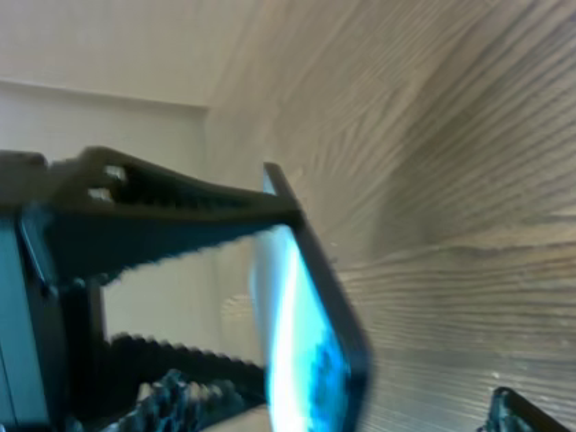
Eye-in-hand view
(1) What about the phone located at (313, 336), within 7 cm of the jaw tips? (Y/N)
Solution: Y
